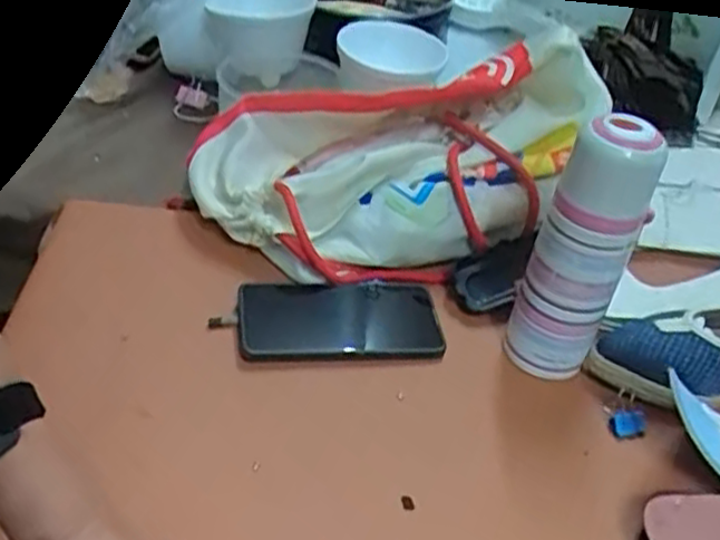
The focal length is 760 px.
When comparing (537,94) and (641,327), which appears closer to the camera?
(641,327)

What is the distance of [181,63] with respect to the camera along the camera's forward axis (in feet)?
3.219

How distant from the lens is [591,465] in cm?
52.1

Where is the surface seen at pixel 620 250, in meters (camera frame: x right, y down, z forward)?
(0.175, -0.013, 0.510)

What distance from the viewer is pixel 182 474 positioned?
48.6 cm

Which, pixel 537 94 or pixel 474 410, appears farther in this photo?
pixel 537 94

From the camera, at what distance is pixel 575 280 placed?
527mm

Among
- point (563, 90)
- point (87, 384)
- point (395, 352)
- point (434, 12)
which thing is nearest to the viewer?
point (87, 384)

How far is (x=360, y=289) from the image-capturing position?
632 mm

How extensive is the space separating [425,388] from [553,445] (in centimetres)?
10.2

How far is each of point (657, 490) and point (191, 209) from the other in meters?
0.465

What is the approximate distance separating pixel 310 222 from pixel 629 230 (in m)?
0.257

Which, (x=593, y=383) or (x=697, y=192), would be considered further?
(x=697, y=192)

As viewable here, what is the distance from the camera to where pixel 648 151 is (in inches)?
18.37

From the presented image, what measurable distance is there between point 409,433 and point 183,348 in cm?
18.4

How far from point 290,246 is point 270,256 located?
3.1 cm

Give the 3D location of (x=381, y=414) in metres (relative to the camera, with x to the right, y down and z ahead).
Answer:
(0.016, 0.105, 0.553)

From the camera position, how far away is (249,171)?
26.45 inches

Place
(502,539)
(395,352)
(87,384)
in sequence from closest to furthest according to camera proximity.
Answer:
(502,539) < (87,384) < (395,352)

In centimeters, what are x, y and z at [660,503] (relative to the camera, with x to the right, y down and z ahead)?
(18.8, 14.6, 47.5)

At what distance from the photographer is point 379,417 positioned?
1.806 feet

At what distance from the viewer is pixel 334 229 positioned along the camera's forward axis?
0.642m

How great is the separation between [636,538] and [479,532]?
10.1cm
